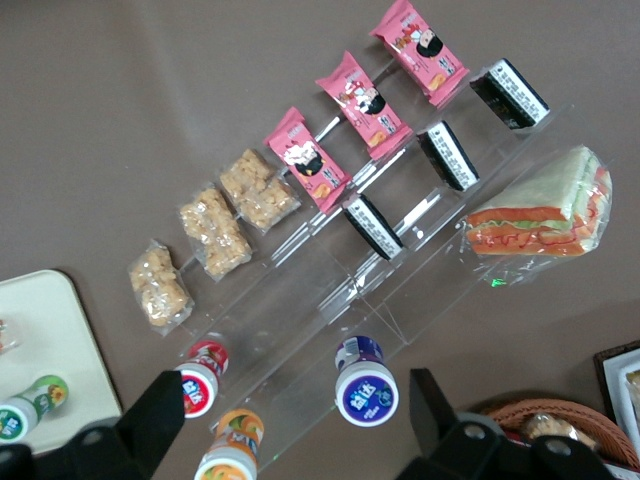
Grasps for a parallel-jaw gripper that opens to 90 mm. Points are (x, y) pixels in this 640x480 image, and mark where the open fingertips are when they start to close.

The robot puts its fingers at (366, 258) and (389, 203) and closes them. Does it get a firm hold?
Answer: Yes

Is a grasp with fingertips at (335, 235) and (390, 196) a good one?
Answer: Yes

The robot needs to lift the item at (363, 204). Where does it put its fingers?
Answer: [[352, 240], [388, 210]]

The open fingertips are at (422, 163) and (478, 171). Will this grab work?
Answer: No

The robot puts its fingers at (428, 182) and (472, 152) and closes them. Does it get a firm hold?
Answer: Yes

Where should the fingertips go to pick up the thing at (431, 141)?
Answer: [[428, 174], [465, 149]]

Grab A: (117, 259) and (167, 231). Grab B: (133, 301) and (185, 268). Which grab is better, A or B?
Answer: B

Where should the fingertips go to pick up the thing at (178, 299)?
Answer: [[136, 301], [184, 270]]

